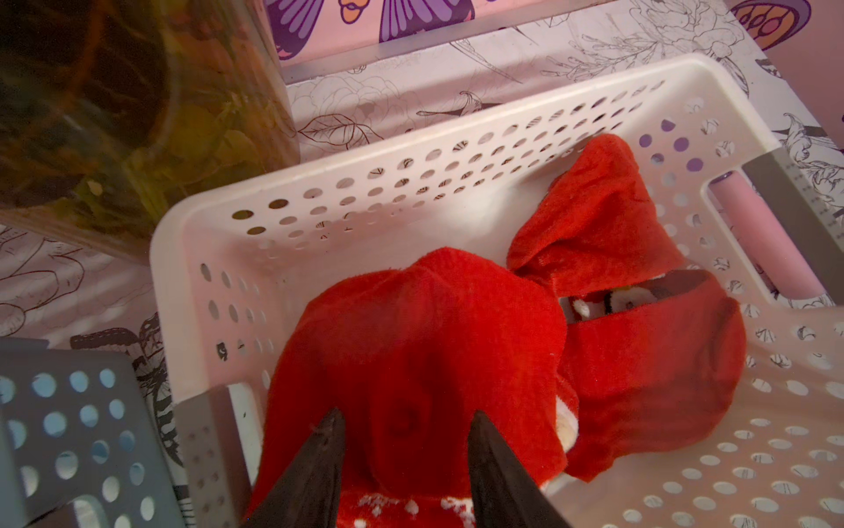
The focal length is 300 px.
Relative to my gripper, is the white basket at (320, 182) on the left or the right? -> left
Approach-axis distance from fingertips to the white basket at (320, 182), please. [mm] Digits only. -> 62
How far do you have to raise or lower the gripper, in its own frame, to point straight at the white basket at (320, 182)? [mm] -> 59 up
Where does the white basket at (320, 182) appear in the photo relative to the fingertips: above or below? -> above
